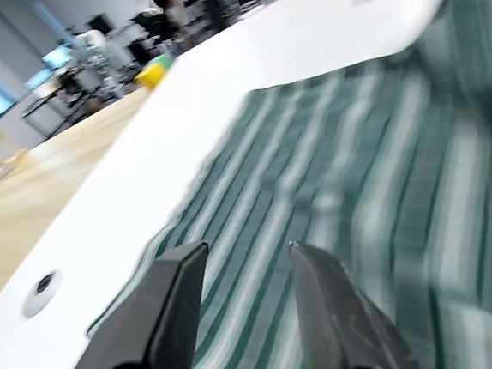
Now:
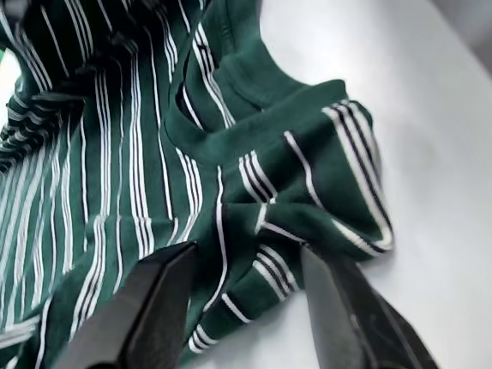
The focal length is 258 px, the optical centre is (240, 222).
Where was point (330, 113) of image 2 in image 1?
out of view
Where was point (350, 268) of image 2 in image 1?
on the gripper
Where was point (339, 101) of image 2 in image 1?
out of view
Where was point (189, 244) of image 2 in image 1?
on the gripper
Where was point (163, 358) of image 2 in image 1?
on the gripper
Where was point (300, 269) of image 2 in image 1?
on the gripper
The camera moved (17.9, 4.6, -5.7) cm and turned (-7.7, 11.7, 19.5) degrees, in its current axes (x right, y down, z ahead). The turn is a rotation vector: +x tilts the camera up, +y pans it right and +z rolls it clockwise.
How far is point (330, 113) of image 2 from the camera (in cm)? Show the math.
Match in image 1: out of view, so can't triangulate
Depth by eye ≈ 9.2 cm
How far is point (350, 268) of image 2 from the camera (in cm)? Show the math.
Match in image 1: it moves with the camera, so can't triangulate
Depth by eye ≈ 7.3 cm
